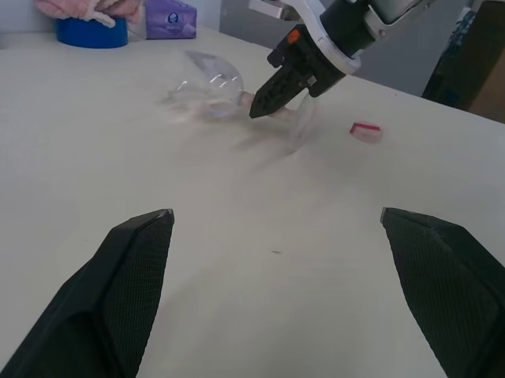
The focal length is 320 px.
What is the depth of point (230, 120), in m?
0.364
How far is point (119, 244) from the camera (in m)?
0.072
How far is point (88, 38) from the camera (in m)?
0.539
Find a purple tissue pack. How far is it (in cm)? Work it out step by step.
Position in the image: (170, 19)
Edge pixels: (146, 19), (196, 19)
Size in the image = 196 − 146 = 50 px
Real size ≈ 11.3 cm
Distance = focal length × real size ÷ size in the image = 320 × 11.3 ÷ 50 = 72.3 cm
